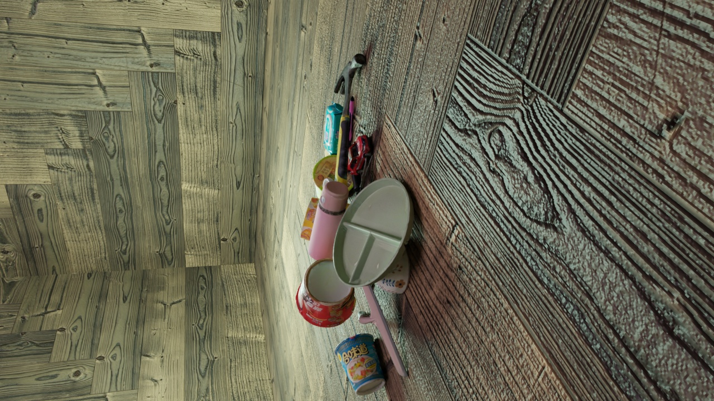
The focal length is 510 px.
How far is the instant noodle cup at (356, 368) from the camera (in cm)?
115.2
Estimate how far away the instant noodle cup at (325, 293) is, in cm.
112.3
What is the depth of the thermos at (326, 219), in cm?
117.9
